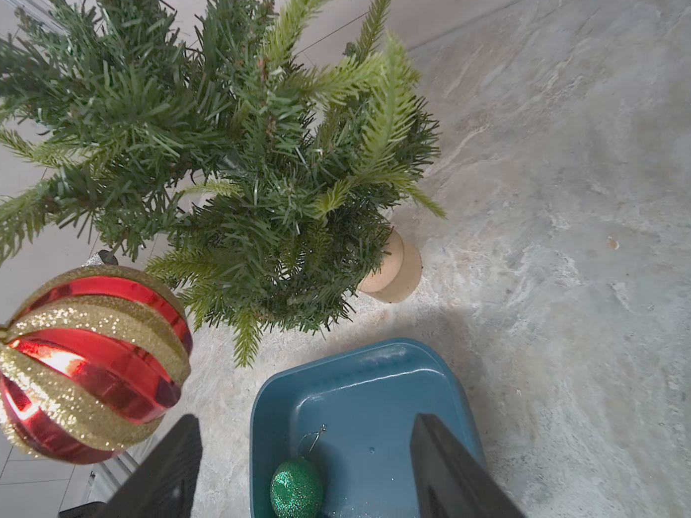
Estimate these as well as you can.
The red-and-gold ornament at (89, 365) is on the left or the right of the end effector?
Left.
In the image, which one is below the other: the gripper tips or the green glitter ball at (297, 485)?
The green glitter ball at (297, 485).
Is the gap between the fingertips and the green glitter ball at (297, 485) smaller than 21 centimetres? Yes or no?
No.
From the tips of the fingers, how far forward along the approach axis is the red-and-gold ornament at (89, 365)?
37 millimetres.
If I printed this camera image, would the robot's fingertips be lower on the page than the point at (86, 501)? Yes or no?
No.
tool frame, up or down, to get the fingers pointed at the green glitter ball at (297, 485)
Down.
